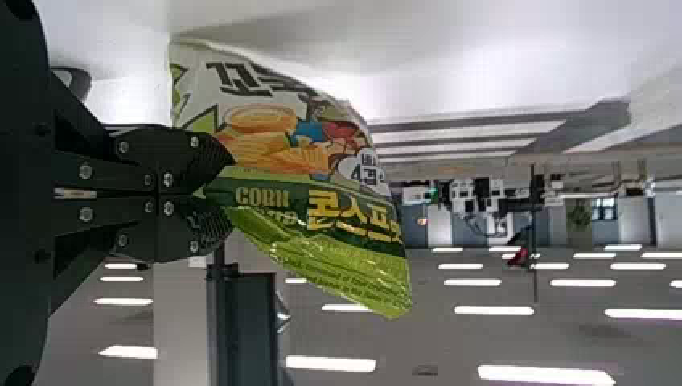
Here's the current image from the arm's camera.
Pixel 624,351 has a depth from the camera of 14ft.
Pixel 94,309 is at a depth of 22ft.
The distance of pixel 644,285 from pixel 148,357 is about 31ft.
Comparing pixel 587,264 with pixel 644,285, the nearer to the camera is pixel 644,285.
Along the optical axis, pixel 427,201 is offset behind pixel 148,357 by 17ft.
